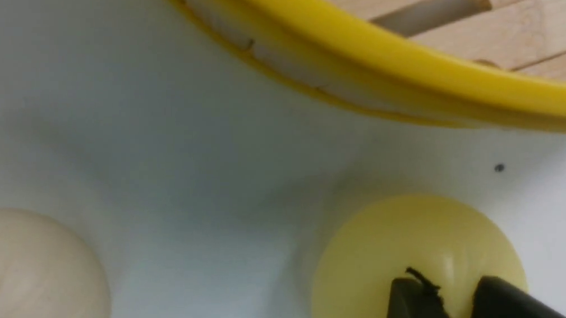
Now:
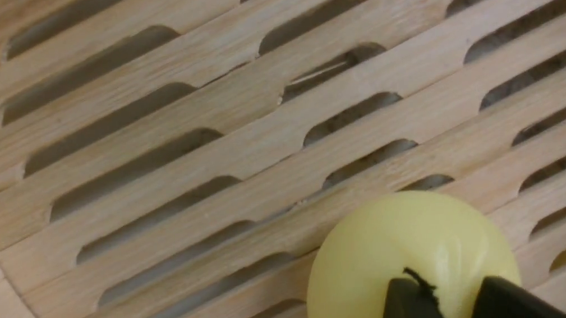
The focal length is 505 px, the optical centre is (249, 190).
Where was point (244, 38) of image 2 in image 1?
out of view
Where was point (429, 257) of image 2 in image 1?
moved
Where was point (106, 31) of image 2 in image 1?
out of view
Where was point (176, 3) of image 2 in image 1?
out of view
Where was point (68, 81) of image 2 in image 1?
out of view
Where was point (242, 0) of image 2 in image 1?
out of view
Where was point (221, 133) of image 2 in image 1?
out of view
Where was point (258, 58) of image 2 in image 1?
out of view
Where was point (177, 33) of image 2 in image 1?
out of view
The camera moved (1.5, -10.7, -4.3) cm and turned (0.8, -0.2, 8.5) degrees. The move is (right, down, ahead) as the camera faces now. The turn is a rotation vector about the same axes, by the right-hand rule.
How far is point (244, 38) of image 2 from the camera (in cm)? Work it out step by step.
Same point in image 1: out of view, so can't triangulate
Estimated depth ≈ 13.9 cm
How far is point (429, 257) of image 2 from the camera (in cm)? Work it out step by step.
Same point in image 1: it moved, so can't triangulate
Estimated depth ≈ 11.3 cm
